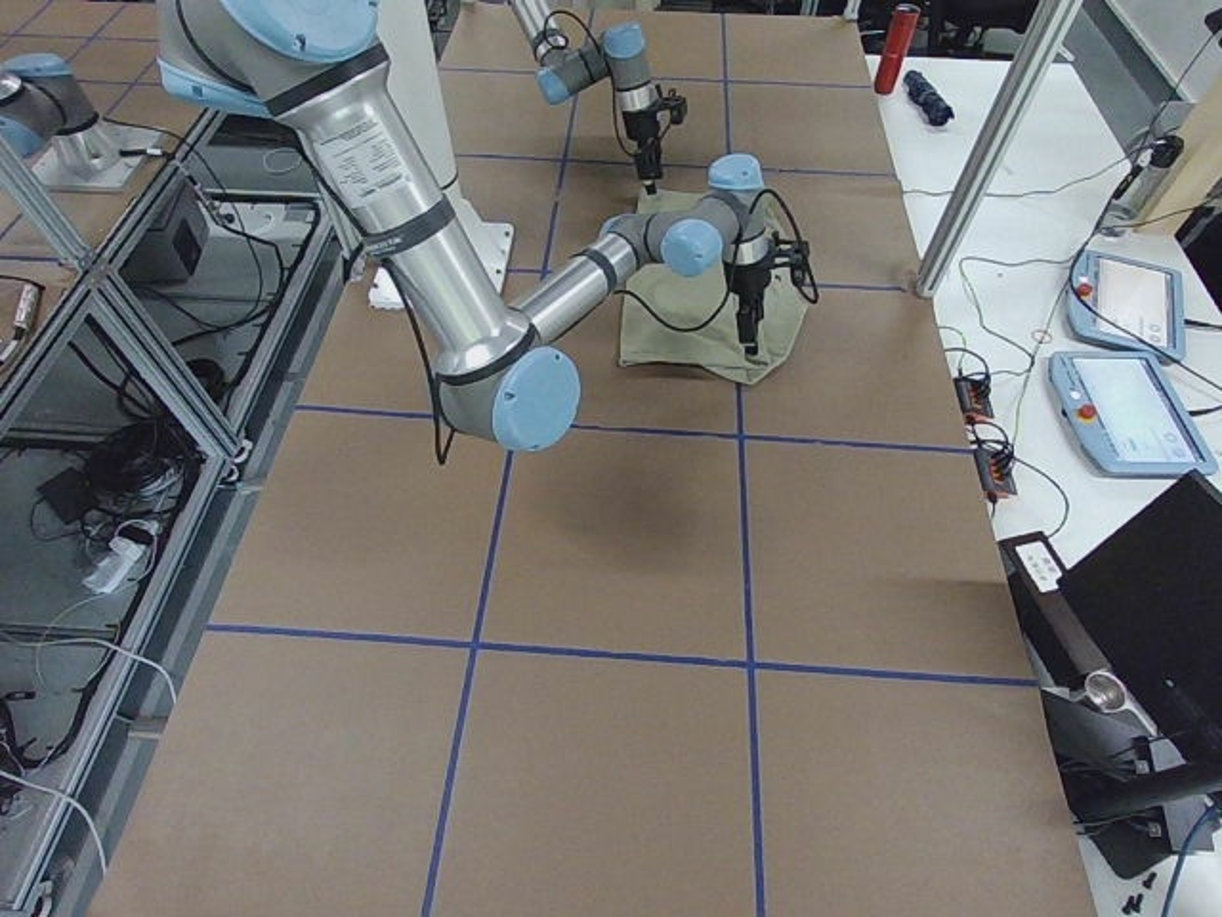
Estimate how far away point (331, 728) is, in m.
0.960
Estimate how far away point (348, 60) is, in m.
0.573
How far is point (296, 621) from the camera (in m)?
1.043
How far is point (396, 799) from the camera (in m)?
0.910
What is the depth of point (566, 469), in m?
1.199
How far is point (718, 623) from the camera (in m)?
1.047
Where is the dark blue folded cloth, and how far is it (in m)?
(928, 98), 2.026 m
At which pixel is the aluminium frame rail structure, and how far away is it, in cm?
(144, 371), 176.1 cm
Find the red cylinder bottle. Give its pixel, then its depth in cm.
(902, 31), 195.2 cm
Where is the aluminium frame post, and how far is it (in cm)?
(1049, 33), 101.7 cm
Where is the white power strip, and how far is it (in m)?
(111, 570), 1.857 m
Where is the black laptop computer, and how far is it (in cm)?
(1142, 608), 89.0 cm
